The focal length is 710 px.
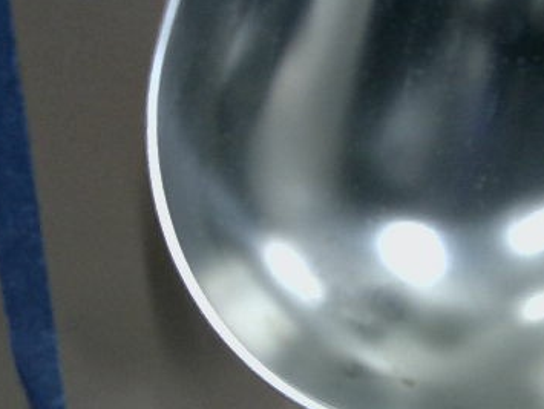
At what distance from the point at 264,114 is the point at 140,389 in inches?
2.87

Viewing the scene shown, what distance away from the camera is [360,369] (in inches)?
4.61

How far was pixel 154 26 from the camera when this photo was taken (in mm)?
138

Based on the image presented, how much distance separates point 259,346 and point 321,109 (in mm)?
44

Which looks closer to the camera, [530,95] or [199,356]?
[530,95]

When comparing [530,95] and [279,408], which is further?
[279,408]

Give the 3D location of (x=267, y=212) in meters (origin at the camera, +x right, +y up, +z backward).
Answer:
(-0.001, -0.001, -0.126)

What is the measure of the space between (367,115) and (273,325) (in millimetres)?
42

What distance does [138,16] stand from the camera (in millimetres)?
137

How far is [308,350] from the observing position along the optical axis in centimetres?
11.8

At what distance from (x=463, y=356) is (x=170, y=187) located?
2.28 inches

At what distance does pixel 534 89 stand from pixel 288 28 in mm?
48

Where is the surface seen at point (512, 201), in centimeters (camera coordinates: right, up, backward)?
(4.5, 0.1, -13.2)

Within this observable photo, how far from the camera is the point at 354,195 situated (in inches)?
5.10

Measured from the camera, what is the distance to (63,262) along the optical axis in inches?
5.89

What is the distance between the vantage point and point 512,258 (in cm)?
12.9

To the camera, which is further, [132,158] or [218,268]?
[132,158]

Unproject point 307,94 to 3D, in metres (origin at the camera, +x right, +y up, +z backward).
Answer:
(0.006, 0.020, -0.127)

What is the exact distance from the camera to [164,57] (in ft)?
0.392

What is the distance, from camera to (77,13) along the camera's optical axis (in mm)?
136

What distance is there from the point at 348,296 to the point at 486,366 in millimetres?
27
